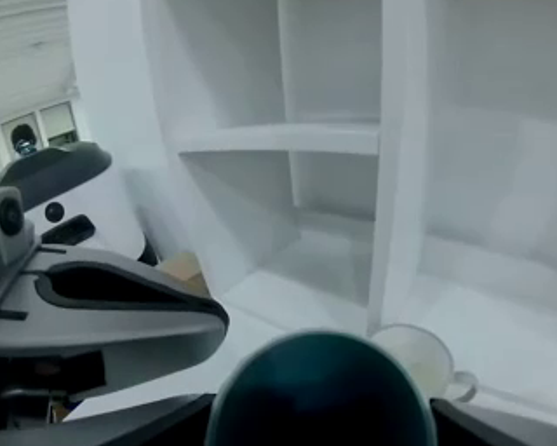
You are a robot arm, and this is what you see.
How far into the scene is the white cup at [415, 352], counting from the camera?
19.3cm
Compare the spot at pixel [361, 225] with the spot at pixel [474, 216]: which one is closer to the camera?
the spot at pixel [474, 216]
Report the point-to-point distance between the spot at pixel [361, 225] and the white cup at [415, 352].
30.5cm
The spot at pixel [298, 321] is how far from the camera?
35.7cm
